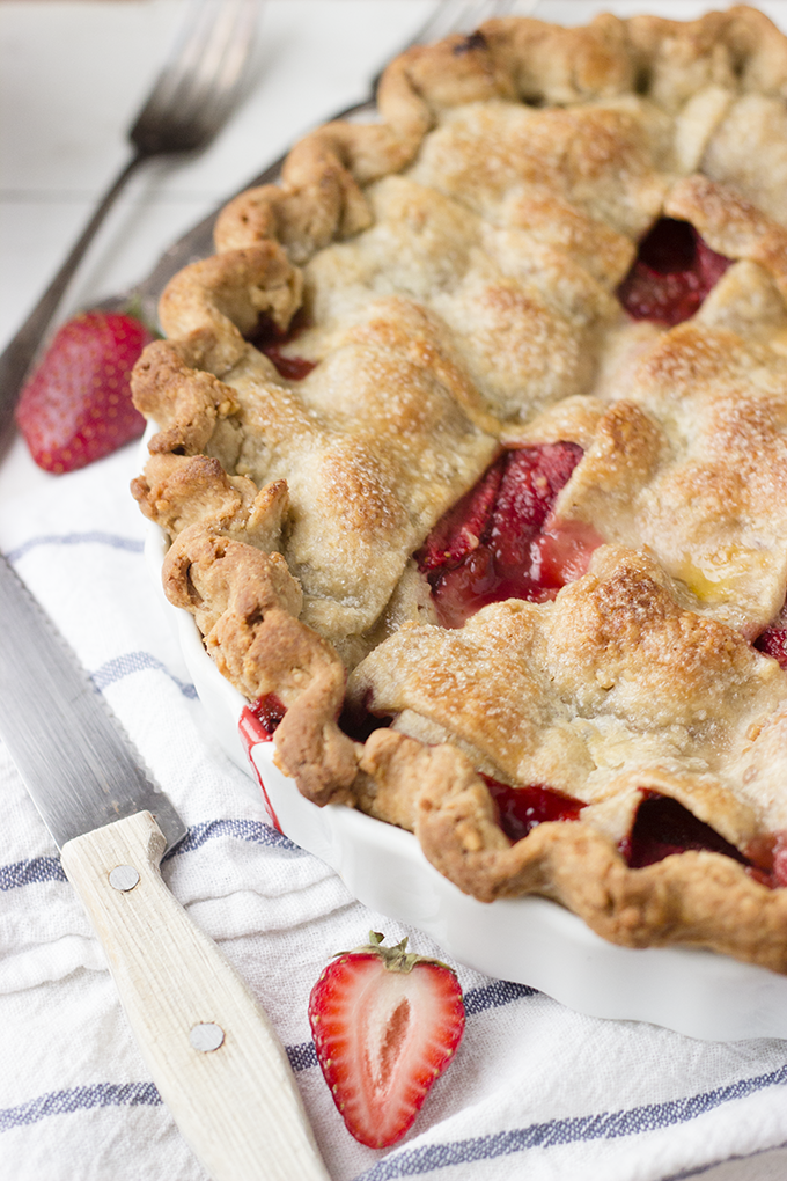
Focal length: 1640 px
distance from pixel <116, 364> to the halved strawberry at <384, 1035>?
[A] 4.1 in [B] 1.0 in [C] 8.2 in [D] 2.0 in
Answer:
[C]
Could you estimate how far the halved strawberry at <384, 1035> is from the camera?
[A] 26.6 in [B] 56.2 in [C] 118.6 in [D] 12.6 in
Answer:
[D]
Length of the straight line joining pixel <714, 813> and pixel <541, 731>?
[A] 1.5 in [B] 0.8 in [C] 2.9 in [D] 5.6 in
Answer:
[A]
